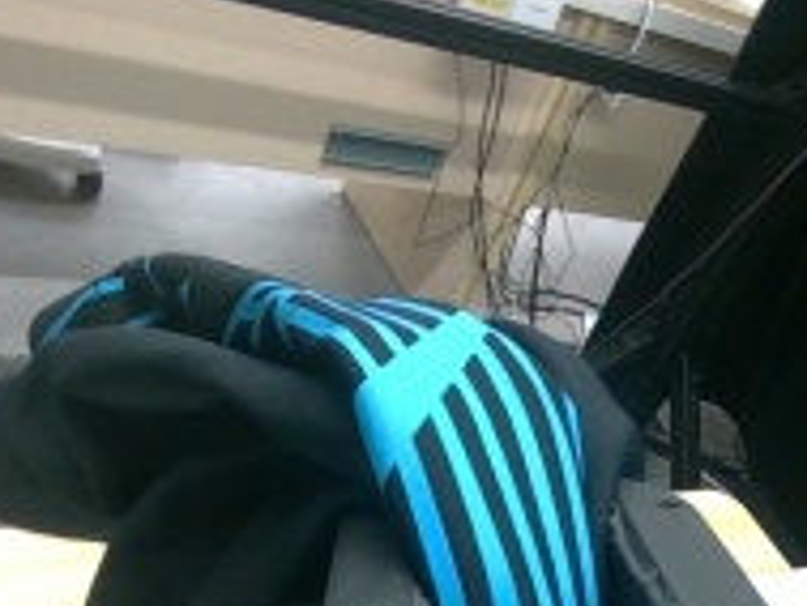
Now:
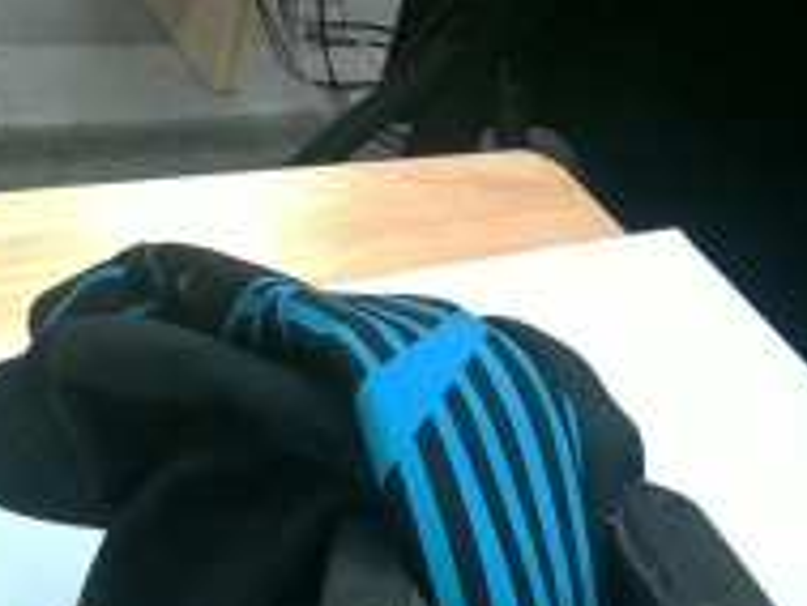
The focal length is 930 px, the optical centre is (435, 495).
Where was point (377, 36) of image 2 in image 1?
[575, 305]
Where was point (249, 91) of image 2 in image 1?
hidden
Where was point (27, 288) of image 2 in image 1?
hidden
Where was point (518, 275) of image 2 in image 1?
hidden
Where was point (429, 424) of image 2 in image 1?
moved
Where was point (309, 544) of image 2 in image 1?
on the gripper
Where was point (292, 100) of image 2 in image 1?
hidden
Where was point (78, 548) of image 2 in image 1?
out of view
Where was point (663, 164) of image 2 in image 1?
out of view
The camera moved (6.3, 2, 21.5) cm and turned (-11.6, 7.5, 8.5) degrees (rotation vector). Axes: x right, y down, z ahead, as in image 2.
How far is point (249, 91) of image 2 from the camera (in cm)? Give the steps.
Same point in image 1: hidden, so can't triangulate
Depth by eye ~ 160.4 cm
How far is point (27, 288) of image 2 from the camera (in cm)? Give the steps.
Same point in image 1: hidden, so can't triangulate
Depth by eye ~ 34.4 cm
